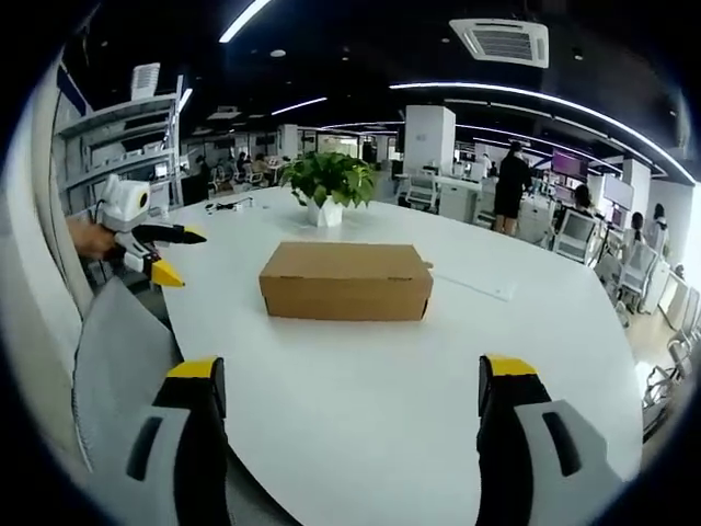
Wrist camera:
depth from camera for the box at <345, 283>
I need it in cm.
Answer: It's 37.3 cm away.
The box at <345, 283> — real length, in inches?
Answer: I'd guess 11.7 in.
